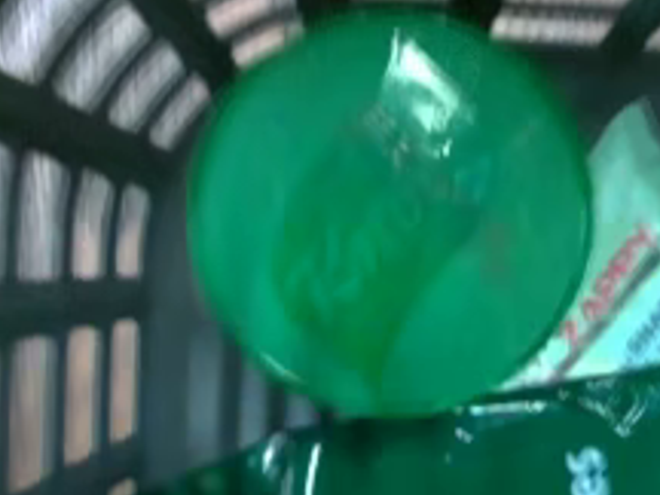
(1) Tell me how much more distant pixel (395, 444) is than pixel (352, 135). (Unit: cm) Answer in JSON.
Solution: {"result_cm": 6.0}
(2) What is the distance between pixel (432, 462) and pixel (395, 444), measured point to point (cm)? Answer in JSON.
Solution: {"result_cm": 0.9}
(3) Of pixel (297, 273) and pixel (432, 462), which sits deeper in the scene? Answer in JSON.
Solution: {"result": "pixel (432, 462)"}
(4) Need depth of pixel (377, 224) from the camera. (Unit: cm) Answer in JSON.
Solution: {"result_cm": 16.4}
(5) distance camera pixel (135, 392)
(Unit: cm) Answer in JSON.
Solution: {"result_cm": 24.3}
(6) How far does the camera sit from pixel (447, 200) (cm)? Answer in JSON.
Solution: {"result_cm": 16.4}
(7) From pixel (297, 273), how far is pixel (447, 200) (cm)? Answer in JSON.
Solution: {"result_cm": 2.7}
